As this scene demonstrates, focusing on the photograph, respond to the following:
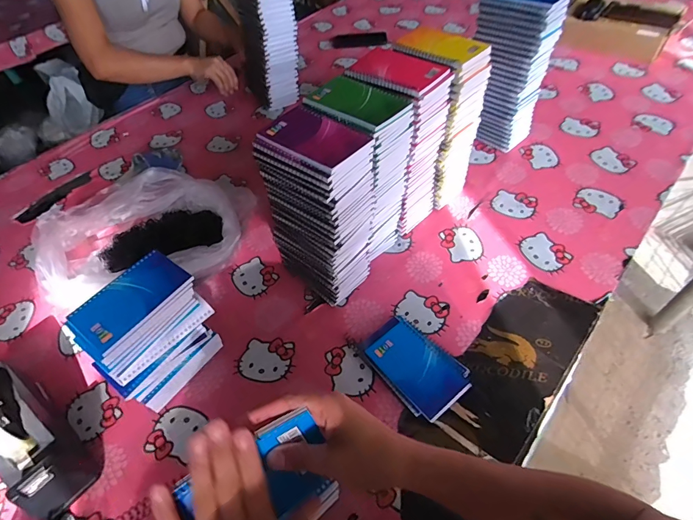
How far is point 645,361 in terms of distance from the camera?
5.300 ft

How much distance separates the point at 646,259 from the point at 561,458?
42.02 inches

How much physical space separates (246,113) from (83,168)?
0.436m

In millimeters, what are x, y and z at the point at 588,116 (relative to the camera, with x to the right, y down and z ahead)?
(590, -351, 1019)

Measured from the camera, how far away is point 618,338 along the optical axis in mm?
1663

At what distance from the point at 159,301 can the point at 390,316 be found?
1.161 ft

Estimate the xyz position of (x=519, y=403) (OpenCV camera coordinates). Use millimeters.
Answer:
(239, 200, 574)

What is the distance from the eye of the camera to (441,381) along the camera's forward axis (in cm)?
57.6

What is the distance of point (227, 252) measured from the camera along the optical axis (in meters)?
0.675

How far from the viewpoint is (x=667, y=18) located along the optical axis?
1307mm

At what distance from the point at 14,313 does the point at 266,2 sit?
2.714ft

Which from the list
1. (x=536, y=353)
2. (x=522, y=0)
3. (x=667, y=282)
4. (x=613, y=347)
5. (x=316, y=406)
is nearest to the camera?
(x=316, y=406)

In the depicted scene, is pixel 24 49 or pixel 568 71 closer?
pixel 568 71

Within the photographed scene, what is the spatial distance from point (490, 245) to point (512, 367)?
239 mm

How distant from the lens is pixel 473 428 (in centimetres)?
55.1

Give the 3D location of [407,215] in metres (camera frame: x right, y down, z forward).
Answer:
(0.110, -0.081, 0.740)

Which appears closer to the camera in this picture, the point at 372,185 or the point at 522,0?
the point at 372,185

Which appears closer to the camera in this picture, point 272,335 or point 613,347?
point 272,335

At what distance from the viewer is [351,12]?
151.4cm

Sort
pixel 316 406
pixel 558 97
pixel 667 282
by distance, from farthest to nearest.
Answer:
pixel 667 282, pixel 558 97, pixel 316 406

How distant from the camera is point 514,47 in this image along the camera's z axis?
0.784 metres

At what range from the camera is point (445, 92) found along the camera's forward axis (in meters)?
0.618

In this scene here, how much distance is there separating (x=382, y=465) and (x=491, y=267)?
0.477 metres
